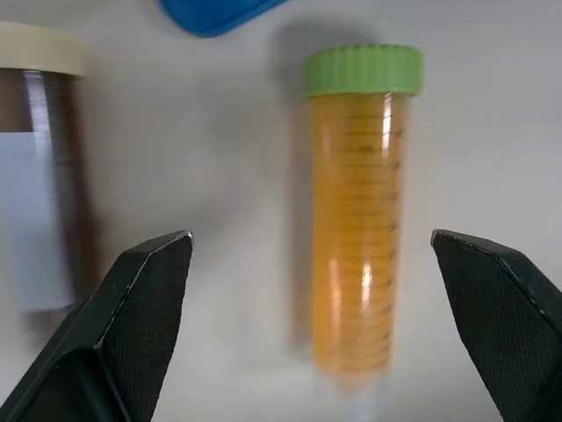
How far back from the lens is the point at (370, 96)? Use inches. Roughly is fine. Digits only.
4

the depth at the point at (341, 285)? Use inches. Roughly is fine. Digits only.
5

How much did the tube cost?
Can't tell from the photo.

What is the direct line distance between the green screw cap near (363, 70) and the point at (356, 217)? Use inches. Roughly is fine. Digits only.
2

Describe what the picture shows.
Two black gripper jaws are open over a pale surface where a capped tube with an orange body lies, with a dark brown container at the left and part of a blue object at the top.

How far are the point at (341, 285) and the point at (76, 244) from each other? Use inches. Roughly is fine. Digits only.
4

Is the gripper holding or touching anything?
No, its jaws look empty.

